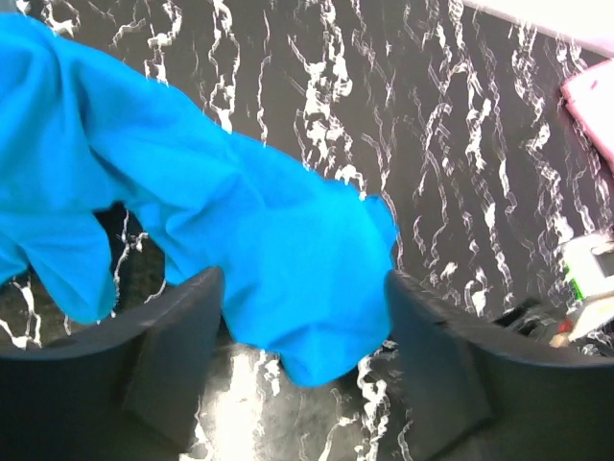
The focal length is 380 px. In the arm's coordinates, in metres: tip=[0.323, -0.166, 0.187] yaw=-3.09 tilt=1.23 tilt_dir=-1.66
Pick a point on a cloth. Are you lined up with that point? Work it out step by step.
Cloth: at (97, 134)
Going straight down, the gripper lands at: (237, 320)
Offset right in the picture ~ -0.102 m
Offset up in the picture ~ 0.097 m
Picture right, in the arm's axes = (cos(yaw), sin(yaw)) = (cos(-3.09), sin(-3.09)) = (-0.999, -0.052)
Picture up, in the arm's axes = (-sin(yaw), cos(yaw)) = (0.052, -0.999)
Move = offset right * picture right + offset up * picture up = -0.102 * (-0.999, -0.052) + 0.097 * (0.052, -0.999) = (0.107, -0.092) m
Target = tip + move = (0.323, -0.166) + (0.107, -0.092) = (0.430, -0.258) m
Distance to move = sqrt(0.107**2 + (-0.092)**2) = 0.141 m
Lined up (within 0.02 m)? 0.141 >= 0.02, so no
